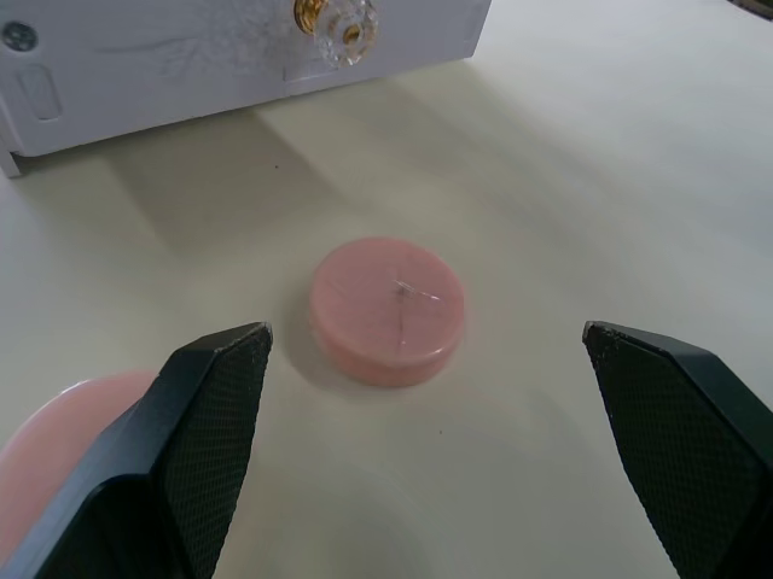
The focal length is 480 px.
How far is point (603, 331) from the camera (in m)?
0.095
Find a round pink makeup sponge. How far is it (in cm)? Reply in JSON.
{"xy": [388, 300], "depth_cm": 16.2}
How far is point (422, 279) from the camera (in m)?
0.169
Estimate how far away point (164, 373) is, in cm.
7.0
